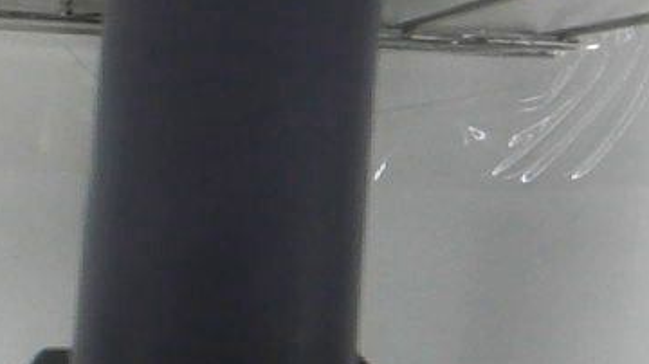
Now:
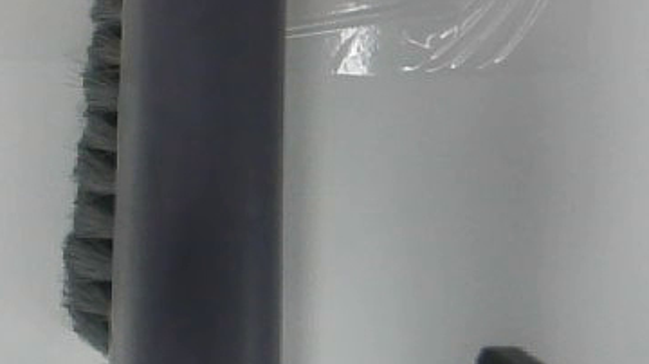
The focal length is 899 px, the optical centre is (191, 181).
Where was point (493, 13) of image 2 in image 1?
[582, 109]
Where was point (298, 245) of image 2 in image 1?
out of view
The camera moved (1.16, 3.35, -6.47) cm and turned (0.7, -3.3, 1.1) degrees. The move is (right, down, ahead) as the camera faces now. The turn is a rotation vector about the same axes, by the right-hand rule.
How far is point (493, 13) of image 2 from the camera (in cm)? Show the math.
Match in image 1: (582, 109)
Lens distortion: small
Without the rotation = (582, 109) rotated by (-0.7, 3.3, -1.1) degrees = (643, 110)
Disparity in x = 643 - 493 = 150 px
Pixels from centre = 643 - 191 = 452 px
Depth = (focal length × move right - pixels from centre × move ahead) / disparity = (899 × 1.16 - 452 × (-6.47)) / 150 = (1042.84 - (-2924.44)) / 150 = 3967.28 / 150 = 26.4 cm
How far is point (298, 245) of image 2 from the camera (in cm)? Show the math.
Match in image 1: out of view, so can't triangulate
Depth ≈ 26.5 cm
